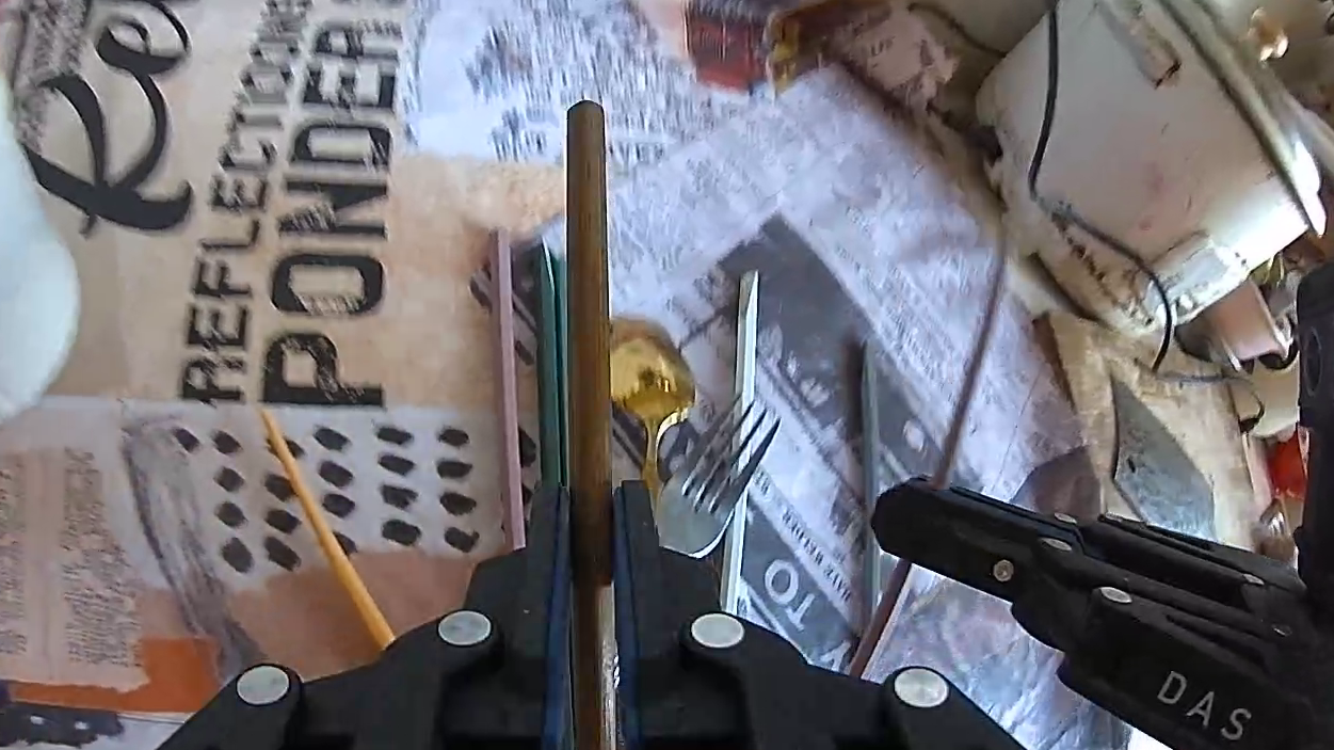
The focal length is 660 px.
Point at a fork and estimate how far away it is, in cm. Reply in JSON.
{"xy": [697, 505], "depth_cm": 22.1}
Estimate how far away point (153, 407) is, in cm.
17.5
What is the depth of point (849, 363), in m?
0.276
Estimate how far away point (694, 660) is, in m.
0.074
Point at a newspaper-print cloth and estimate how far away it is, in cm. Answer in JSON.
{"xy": [288, 80], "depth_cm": 24.6}
